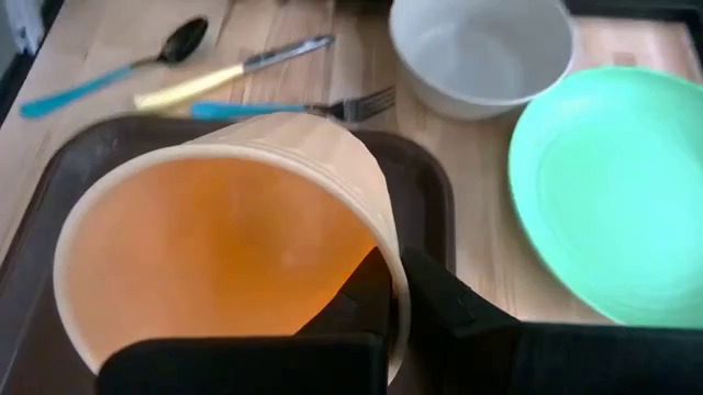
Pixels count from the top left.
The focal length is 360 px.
pixel [63, 363] distance from lens (inches): 10.6
pixel [431, 44] distance from lens (inches): 15.3
pixel [297, 153] distance from lens (inches): 3.2
pixel [580, 114] distance from lens (inches): 14.1
